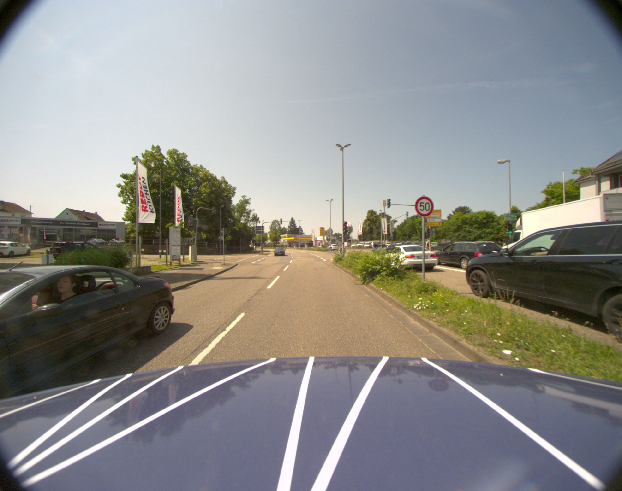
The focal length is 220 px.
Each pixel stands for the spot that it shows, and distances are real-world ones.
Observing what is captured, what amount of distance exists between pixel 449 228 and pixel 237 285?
57795 millimetres

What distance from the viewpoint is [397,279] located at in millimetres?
7435

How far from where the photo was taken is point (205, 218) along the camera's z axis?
44843 millimetres

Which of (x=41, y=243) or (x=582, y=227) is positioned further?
(x=41, y=243)

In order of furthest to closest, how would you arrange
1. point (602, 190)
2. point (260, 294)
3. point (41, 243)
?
point (41, 243)
point (602, 190)
point (260, 294)

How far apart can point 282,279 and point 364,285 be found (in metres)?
4.52

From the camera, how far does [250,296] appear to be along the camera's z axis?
295 inches

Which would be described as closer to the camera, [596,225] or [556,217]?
[596,225]

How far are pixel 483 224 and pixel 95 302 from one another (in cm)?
6999

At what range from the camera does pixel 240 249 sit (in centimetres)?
5194

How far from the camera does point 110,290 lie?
3.22 m

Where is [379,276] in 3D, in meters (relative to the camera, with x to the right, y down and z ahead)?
(2.46, 1.03, 8.01)

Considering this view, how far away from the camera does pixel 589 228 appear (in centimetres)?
971

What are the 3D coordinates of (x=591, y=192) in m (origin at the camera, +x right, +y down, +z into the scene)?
(28.82, -5.70, 22.52)

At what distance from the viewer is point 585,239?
3455mm

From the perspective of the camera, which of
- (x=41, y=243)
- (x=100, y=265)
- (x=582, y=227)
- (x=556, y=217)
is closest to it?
(x=100, y=265)

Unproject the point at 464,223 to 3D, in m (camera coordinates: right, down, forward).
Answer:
(38.43, -6.11, 55.19)

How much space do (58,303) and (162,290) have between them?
4.56 ft

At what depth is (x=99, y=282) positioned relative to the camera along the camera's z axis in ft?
10.3

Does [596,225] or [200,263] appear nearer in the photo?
[596,225]

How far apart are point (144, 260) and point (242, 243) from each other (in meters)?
31.3

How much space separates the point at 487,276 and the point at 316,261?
16318mm

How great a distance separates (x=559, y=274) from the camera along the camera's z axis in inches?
149
